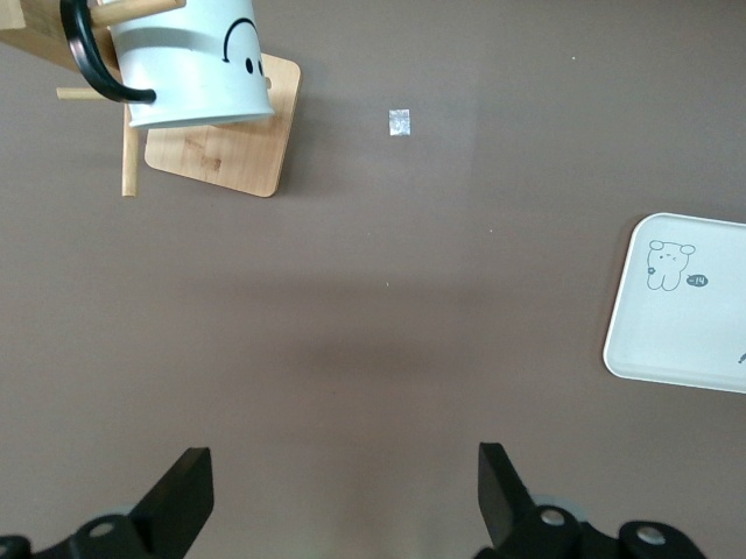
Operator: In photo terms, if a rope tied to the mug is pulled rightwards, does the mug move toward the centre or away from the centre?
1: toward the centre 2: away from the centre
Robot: 1: toward the centre
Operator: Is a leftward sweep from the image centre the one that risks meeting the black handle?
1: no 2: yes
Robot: 2: yes
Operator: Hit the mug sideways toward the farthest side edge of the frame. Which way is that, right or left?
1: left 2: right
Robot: 2: right
